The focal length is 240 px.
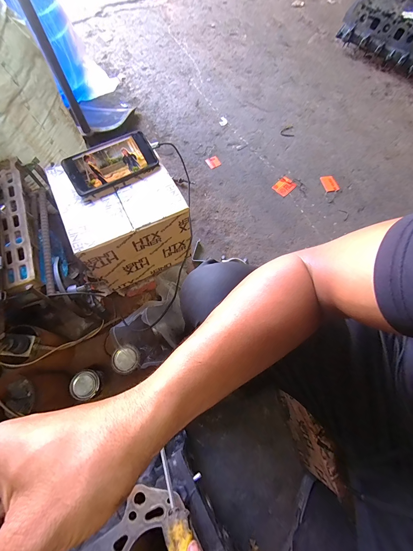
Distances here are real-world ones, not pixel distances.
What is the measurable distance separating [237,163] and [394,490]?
0.994 metres

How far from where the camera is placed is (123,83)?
115.3 centimetres

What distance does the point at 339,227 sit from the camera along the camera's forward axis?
0.882m

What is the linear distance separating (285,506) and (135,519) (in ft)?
1.327

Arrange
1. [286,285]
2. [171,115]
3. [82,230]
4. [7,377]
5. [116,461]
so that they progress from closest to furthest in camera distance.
[116,461]
[286,285]
[82,230]
[7,377]
[171,115]

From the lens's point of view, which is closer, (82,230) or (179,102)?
(82,230)

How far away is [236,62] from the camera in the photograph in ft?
4.101

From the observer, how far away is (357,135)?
1.056 meters

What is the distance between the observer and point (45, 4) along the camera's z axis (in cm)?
82.4

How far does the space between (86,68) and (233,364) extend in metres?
1.346

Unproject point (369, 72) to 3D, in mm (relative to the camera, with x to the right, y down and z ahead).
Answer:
(814, -1011, 1215)

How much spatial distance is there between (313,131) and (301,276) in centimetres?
109.7

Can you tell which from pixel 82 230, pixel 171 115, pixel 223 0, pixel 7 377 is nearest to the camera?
pixel 82 230

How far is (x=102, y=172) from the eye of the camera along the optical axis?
1.538ft

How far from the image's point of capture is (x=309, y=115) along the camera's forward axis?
109.4cm

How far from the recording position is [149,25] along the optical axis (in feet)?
4.473

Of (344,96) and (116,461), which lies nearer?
(116,461)

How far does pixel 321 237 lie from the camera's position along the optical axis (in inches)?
33.82

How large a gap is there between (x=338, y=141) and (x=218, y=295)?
1098mm

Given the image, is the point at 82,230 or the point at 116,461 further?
the point at 82,230

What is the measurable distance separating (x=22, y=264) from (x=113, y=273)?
0.158m

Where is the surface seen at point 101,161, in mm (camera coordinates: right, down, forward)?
(-202, -219, 469)

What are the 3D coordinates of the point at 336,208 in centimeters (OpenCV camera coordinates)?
(48.9, -25.0, 91.4)
